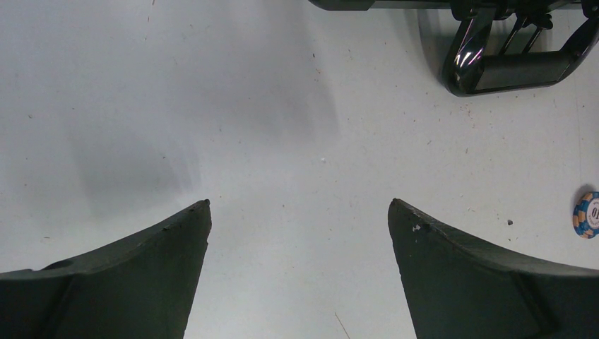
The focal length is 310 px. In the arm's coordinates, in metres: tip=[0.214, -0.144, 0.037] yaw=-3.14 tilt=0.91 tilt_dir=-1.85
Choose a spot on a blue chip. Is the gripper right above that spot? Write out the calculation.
Blue chip: pixel (585, 218)
Spot straight below the gripper: (281, 202)
Error right in the image ≈ 0.283 m
Error up in the image ≈ -0.026 m
Image right, in the arm's axes = (cos(yaw), sin(yaw)) = (cos(-3.14), sin(-3.14)) = (-1.000, -0.002)
Image up, in the arm's axes = (-sin(yaw), cos(yaw)) = (0.002, -1.000)
Move = error right × image right + error up × image up = 0.283 × (-1.000, -0.002) + (-0.026) × (0.002, -1.000) = (-0.283, 0.025) m
Goal = tip + move = (0.214, -0.144) + (-0.283, 0.025) = (-0.069, -0.119) m
Length of the move = √((-0.283)² + 0.025²) = 0.284 m
Lined up (within 0.02 m)? 0.284 ≥ 0.02, so no
